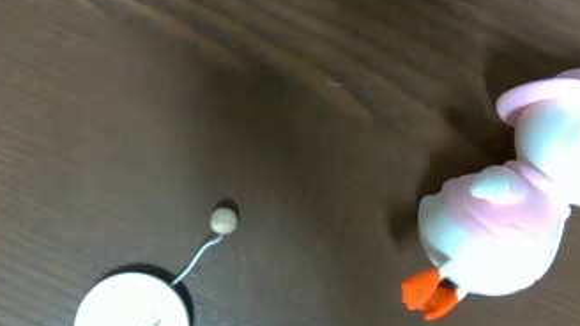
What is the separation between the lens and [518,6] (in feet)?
0.952

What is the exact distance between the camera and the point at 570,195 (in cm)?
23.5

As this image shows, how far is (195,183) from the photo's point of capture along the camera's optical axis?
26.3cm

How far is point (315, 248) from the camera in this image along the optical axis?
0.265 meters

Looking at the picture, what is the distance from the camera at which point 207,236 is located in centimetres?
26.0

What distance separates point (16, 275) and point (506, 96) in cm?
22.9

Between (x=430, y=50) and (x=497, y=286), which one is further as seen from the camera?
(x=430, y=50)

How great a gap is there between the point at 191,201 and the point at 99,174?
0.143 feet

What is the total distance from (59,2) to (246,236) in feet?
0.453

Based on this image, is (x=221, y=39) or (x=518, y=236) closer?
(x=518, y=236)

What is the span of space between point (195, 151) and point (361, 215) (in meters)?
0.082

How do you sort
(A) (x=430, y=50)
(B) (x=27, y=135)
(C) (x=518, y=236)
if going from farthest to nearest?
(A) (x=430, y=50) → (B) (x=27, y=135) → (C) (x=518, y=236)

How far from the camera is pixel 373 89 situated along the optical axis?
0.908 feet

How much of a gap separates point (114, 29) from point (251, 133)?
0.262 feet

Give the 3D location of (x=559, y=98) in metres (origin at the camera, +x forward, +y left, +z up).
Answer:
(0.236, -0.107, 0.025)

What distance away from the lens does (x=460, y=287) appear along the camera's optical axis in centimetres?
25.9

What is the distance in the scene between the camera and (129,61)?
10.50 inches

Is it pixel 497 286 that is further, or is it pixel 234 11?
pixel 234 11

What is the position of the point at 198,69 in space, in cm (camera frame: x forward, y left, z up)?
(26.9, 4.3, 4.3)

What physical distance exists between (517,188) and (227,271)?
127mm

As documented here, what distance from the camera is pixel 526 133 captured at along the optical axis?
24.5 centimetres

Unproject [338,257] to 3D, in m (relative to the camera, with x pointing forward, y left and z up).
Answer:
(0.265, -0.022, -0.044)

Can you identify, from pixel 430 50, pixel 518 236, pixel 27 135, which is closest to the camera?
pixel 518 236
